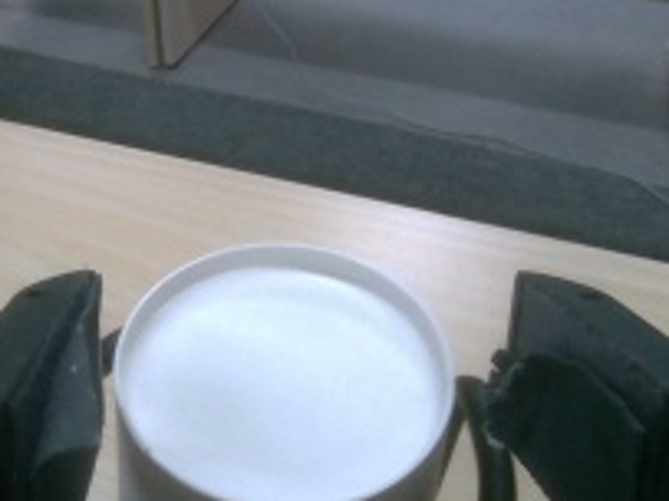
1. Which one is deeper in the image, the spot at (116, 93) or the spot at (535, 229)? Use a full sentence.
Looking at the spot at (535, 229) and the spot at (116, 93), the one further back is the spot at (116, 93).
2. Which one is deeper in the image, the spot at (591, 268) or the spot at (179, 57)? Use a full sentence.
Looking at the spot at (179, 57) and the spot at (591, 268), the one further back is the spot at (179, 57).
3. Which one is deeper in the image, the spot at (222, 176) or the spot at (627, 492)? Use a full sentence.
Looking at the spot at (627, 492) and the spot at (222, 176), the one further back is the spot at (222, 176).
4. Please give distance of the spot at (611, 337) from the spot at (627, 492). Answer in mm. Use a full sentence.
The straight-line distance between the spot at (611, 337) and the spot at (627, 492) is 17 mm.
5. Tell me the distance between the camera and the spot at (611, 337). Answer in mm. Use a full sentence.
The picture puts the spot at (611, 337) at a depth of 84 mm.
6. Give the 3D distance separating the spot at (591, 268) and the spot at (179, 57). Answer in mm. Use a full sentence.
The Euclidean distance from the spot at (591, 268) to the spot at (179, 57) measures 1545 mm.
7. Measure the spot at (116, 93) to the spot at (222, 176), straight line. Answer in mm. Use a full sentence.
In the real scene, the spot at (116, 93) and the spot at (222, 176) are separated by 1336 mm, point to point.
